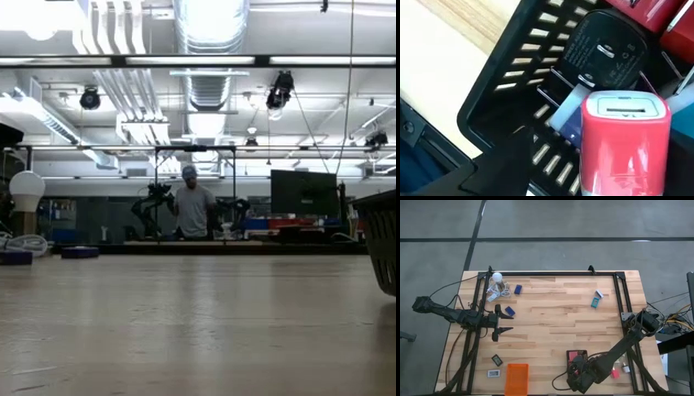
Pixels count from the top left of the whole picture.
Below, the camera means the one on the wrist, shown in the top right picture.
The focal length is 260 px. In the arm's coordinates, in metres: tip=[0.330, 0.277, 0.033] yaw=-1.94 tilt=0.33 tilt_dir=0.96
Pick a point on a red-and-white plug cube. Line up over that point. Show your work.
Red-and-white plug cube: pixel (626, 149)
Where the gripper would land: (602, 142)
Error right in the image ~ 0.013 m
Error up in the image ~ 0.011 m, ignoring height (the point only appears below the landing spot because of the viewpoint)
Image right, in the arm's axes = (cos(yaw), sin(yaw)) = (cos(-1.94), sin(-1.94)) = (-0.361, -0.933)
Image up, in the arm's axes = (-sin(yaw), cos(yaw)) = (0.933, -0.361)
Move = error right * image right + error up * image up = 0.013 * (-0.361, -0.933) + 0.011 * (0.933, -0.361) = (0.006, -0.016) m
New position = tip + move = (0.330, 0.277) + (0.006, -0.016) = (0.336, 0.261) m
Distance to move = sqrt(0.006**2 + (-0.016)**2) = 0.017 m
Lined up before the move (within 0.02 m)? 0.017 < 0.02, so yes
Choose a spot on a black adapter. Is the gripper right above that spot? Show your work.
Black adapter: pixel (605, 54)
Where the gripper would land: (602, 142)
Error right in the image ~ -0.001 m
Error up in the image ~ 0.036 m
Image right, in the arm's axes = (cos(yaw), sin(yaw)) = (cos(-1.94), sin(-1.94)) = (-0.361, -0.933)
Image up, in the arm's axes = (-sin(yaw), cos(yaw)) = (0.933, -0.361)
Move = error right * image right + error up * image up = -0.001 * (-0.361, -0.933) + 0.036 * (0.933, -0.361) = (0.034, -0.012) m
New position = tip + move = (0.330, 0.277) + (0.034, -0.012) = (0.364, 0.265) m
Distance to move = sqrt(0.034**2 + (-0.012)**2) = 0.036 m
Lined up (within 0.02 m)? 0.036 >= 0.02, so no
